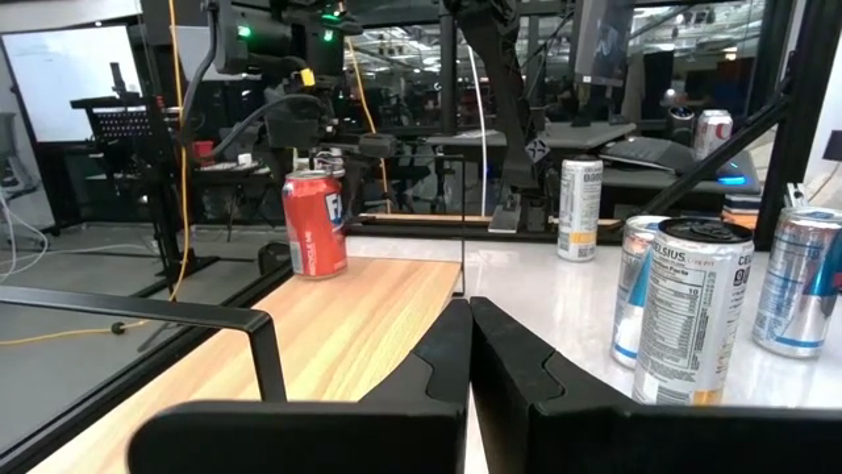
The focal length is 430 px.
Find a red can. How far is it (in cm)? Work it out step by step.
Pixel: (311, 186)
Opposite edges: (309, 171), (319, 276)
Apparent span = sqrt((319 - 309)^2 + (276 - 171)^2) = 105 px
Actual span ≈ 12.0 cm
Depth = focal length * actual span / apparent span = 430 * 12.0 / 105 = 49.1 cm
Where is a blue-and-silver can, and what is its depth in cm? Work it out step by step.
Pixel: (641, 225)
Opposite edges: (616, 359), (647, 216)
Apparent span = sqrt((647 - 616)^2 + (359 - 216)^2) = 146 px
Actual span ≈ 13.7 cm
Depth = focal length * actual span / apparent span = 430 * 13.7 / 146 = 40.3 cm
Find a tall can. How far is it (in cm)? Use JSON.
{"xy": [703, 249], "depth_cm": 25.5}
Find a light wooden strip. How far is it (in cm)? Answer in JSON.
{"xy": [355, 317], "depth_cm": 41.0}
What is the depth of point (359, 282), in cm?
49.3
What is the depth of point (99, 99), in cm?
206.2
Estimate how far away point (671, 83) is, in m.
3.335
